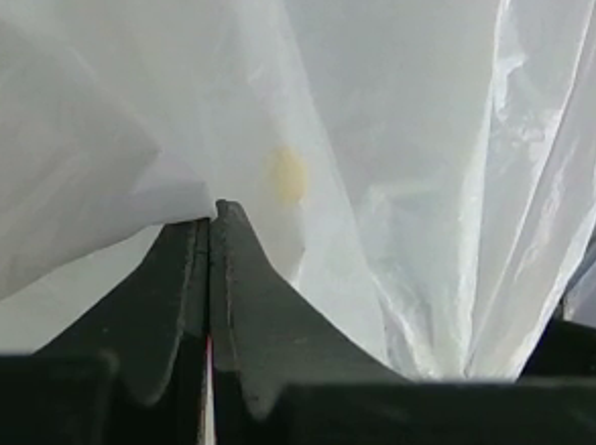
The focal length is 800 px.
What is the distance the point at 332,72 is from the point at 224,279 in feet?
0.336

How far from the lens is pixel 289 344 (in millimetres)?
89

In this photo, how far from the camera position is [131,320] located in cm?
9.2

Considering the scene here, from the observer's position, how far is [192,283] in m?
0.107

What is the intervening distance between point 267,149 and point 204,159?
0.042 ft

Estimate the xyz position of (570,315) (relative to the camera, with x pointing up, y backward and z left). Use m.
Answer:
(-0.077, -0.726, -0.231)

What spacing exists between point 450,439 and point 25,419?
0.058ft

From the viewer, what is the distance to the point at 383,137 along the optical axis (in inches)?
7.91

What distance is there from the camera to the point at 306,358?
0.085m

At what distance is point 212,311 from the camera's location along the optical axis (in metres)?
0.101

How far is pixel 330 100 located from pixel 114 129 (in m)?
0.068

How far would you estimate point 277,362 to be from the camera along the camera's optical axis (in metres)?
0.083

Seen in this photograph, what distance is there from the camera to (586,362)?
0.554 metres

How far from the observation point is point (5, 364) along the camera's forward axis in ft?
0.116

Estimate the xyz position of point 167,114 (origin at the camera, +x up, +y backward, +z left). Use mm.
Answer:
(21, -153, 26)

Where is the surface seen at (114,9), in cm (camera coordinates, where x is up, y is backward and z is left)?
(4.4, -15.8, 3.8)
